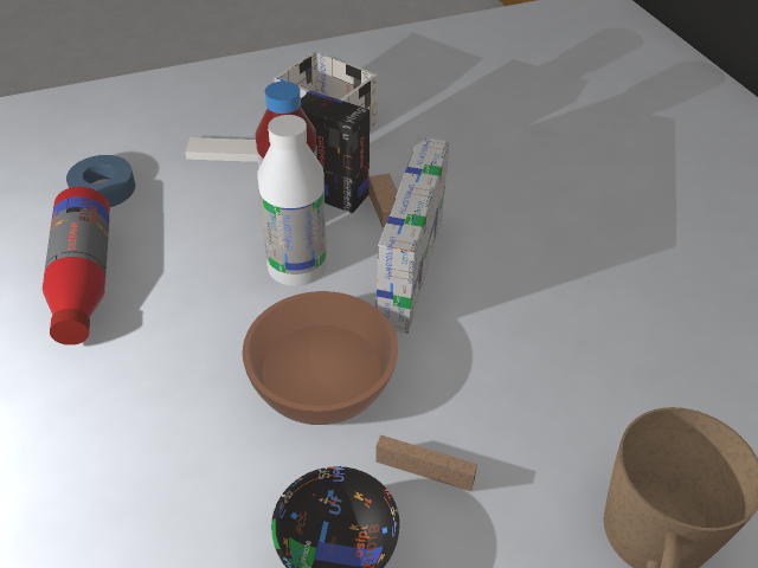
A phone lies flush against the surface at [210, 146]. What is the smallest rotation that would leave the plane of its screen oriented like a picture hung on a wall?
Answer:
Around 90 degrees
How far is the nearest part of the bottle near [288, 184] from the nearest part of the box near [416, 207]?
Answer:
Around 6.1 cm
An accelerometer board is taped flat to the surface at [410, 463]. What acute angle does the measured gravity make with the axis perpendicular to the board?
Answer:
Around 89 degrees
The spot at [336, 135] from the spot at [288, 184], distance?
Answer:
Around 11.3 cm
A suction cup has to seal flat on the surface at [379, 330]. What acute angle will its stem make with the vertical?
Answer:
Around 76 degrees
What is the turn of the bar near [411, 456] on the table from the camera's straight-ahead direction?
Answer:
Around 72 degrees
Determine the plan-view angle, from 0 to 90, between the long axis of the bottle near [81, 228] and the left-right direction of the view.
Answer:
Around 79 degrees
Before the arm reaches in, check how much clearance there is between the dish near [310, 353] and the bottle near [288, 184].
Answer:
Around 4.0 cm
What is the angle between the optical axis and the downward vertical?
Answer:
Around 44 degrees
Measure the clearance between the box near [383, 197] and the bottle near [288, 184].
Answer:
Around 6.7 cm
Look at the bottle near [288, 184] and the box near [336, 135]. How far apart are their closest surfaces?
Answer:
Around 6.0 cm
